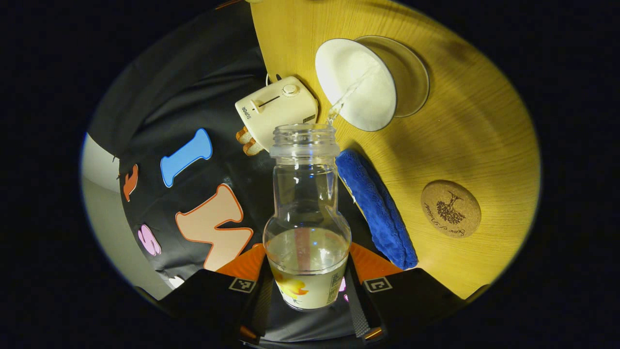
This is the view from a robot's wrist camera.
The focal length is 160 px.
Prompt: Guess how far the spot at <425, 236> is from the lens.
Response: 19.0 cm

Prompt: Find the depth of the spot at <292, 239>.
Response: 8.2 cm

Prompt: ok so the spot at <193, 203> and the spot at <332, 197>, which one is further away from the camera in this shot
Response: the spot at <193, 203>

Prompt: Of the spot at <419, 152> and the spot at <278, 236>, which sits deeper in the scene?
Response: the spot at <419, 152>

Prompt: Camera distance of the spot at <246, 71>?
Response: 46.9 cm

